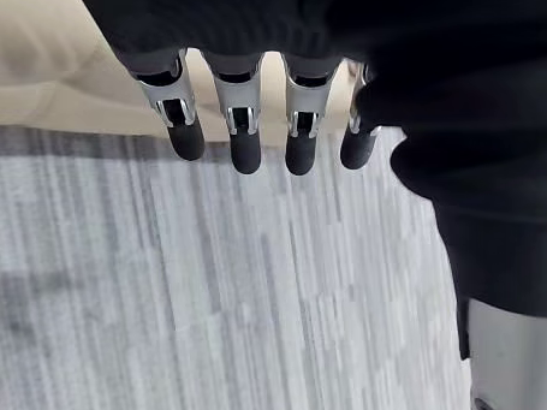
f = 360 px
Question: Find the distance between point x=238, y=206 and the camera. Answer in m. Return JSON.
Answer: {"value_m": 0.861}

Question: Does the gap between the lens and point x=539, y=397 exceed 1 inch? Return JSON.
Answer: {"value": true}

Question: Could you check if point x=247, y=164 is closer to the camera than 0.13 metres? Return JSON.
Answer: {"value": false}

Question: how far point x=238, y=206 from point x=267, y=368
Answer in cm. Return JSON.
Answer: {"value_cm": 40.2}

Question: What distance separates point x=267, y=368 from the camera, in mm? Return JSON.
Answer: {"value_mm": 882}

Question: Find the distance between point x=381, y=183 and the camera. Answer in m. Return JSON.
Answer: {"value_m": 1.344}

